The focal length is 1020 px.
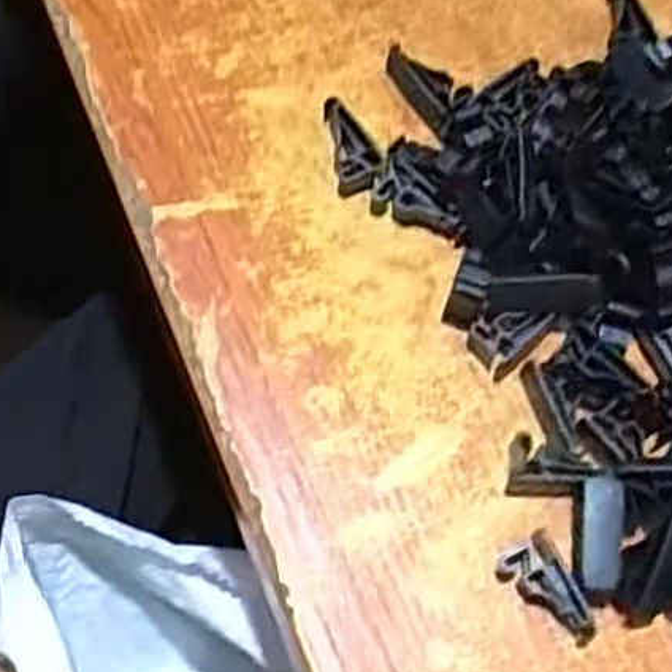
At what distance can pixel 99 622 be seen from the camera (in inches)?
15.11

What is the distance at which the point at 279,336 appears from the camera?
0.989 feet

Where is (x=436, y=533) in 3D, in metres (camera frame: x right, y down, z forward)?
(0.028, 0.054, 0.282)

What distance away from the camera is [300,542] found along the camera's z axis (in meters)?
0.278

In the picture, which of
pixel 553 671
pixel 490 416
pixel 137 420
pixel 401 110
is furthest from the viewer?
pixel 137 420

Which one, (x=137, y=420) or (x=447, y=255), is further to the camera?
(x=137, y=420)

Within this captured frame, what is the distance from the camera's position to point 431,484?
28.7 cm

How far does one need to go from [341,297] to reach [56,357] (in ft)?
0.722

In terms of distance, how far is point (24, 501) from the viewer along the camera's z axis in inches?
13.08

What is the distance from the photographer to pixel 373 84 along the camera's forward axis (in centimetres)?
34.0

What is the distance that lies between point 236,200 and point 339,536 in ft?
0.357

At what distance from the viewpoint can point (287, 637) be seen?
0.271 m

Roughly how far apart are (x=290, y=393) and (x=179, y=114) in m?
0.101

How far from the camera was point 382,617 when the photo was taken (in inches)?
10.75

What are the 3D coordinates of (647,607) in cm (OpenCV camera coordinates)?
(8.3, 7.3, 27.7)

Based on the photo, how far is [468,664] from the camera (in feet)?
0.887

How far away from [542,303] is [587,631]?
92 millimetres

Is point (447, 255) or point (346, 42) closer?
point (447, 255)

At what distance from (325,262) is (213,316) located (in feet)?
0.126

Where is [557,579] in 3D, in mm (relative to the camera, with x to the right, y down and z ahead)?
(58, 65, 273)

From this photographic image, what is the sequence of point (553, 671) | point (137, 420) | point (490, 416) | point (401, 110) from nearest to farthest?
point (553, 671)
point (490, 416)
point (401, 110)
point (137, 420)

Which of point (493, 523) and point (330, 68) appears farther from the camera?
point (330, 68)

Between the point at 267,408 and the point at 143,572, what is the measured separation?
103 mm
